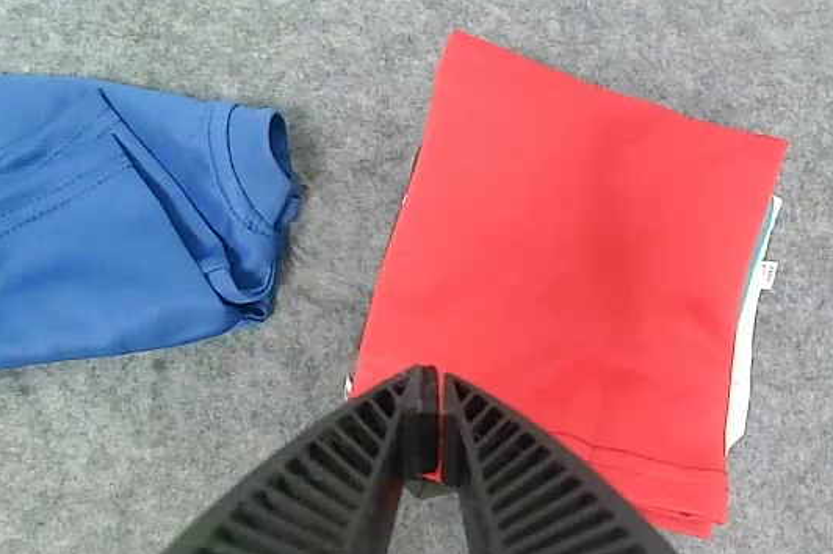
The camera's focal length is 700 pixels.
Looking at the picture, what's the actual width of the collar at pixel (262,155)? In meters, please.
About 0.030 m, judging by the image.
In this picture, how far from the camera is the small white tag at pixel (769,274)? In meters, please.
Somewhere near 0.346 m.
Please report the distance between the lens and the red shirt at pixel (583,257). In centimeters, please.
Approximately 28.4 cm.
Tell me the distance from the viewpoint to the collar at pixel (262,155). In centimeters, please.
About 29.2 cm.
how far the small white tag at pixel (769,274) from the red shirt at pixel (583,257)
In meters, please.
The distance is about 0.118 m.
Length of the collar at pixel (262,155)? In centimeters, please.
Probably 5.4 cm.
